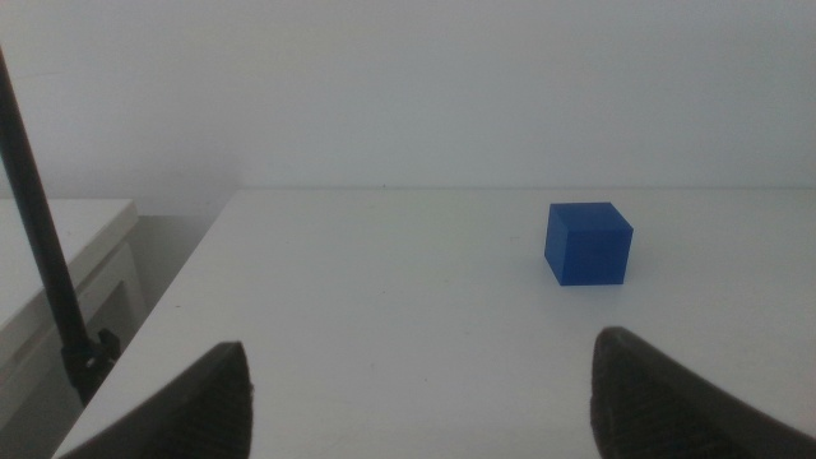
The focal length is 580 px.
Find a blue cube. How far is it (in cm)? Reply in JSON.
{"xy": [590, 231], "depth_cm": 44.1}
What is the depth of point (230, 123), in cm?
62.2
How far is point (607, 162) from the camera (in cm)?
63.2
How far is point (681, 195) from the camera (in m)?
0.626
